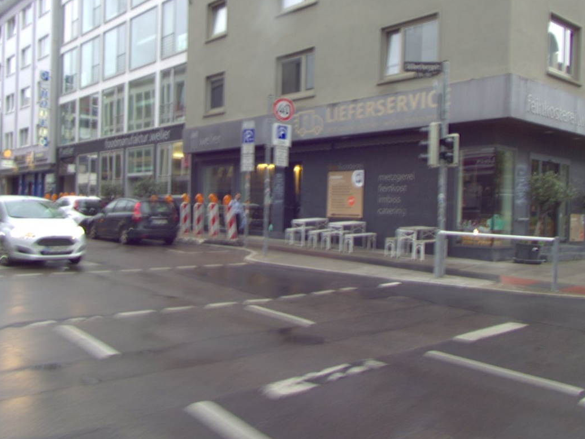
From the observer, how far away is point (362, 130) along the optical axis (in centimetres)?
1680

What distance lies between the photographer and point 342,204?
1822 cm

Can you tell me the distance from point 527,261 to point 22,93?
37212 millimetres

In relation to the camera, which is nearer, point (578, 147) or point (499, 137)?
point (499, 137)

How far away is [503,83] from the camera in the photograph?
13.9 meters

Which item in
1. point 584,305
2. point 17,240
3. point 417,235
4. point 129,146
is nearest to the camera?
point 584,305

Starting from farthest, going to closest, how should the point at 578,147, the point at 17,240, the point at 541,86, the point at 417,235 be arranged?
the point at 578,147 → the point at 417,235 → the point at 541,86 → the point at 17,240

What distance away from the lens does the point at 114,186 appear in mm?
28038

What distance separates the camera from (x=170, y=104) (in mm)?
25412

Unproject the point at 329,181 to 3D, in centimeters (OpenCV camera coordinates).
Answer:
(118, -120, 1858)

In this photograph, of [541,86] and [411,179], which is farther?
[411,179]

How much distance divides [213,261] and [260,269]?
5.89 ft

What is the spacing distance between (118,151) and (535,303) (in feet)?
78.8

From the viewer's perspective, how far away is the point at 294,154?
19.7 meters

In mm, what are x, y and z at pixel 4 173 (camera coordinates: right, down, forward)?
(-22411, -3441, 41839)

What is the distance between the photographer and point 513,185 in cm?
1555

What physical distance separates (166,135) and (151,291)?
17587 mm

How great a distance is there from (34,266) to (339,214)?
9723 mm

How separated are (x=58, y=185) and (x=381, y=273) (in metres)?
28.6

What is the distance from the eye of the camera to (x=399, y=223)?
54.9 feet

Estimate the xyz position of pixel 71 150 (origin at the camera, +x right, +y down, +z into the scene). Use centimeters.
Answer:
(-1363, -407, 3351)

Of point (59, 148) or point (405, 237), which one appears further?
point (59, 148)

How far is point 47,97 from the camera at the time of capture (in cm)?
3517
